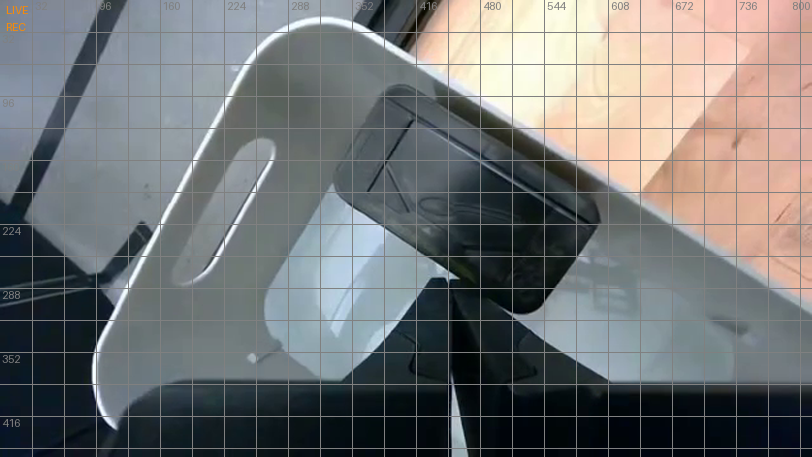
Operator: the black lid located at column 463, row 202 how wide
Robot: Approximately 1.1 in.
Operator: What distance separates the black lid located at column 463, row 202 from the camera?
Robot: Approximately 3.5 in.
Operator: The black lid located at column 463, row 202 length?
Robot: Approximately 2.2 in.
